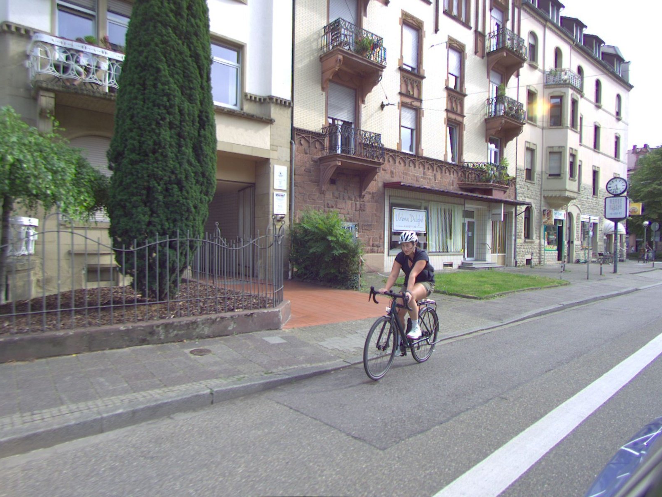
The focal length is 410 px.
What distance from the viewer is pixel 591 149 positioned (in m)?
32.3

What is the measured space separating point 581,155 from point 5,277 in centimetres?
3132

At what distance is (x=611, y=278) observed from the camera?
19578 millimetres

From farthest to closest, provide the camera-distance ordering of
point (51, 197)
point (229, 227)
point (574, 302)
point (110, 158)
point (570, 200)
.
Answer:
point (570, 200), point (229, 227), point (574, 302), point (110, 158), point (51, 197)

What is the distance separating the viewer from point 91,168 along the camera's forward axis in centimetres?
660

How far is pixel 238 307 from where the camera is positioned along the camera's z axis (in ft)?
21.2

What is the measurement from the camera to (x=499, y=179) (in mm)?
21898

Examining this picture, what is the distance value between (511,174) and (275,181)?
53.1 feet

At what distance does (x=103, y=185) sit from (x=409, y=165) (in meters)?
14.0

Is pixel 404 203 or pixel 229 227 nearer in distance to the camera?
pixel 229 227

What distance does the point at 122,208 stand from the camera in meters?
5.78

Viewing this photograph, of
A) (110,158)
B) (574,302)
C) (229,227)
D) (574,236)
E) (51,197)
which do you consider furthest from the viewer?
(574,236)

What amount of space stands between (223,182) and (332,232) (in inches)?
198

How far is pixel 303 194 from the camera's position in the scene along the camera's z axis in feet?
47.4

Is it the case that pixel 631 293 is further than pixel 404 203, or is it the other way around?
pixel 404 203

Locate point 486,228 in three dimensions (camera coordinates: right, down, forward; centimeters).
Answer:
(839, -105, 2283)

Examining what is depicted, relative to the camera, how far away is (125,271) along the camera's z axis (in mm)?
5964

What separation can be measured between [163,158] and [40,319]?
263 cm

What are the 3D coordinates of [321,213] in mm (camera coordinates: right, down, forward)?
(-305, -1023, 12468)

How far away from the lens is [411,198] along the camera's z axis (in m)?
19.1

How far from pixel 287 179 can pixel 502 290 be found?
7.34 meters

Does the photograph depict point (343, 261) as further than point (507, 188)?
No

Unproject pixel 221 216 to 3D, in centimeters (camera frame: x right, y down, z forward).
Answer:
(-467, -131, 1714)
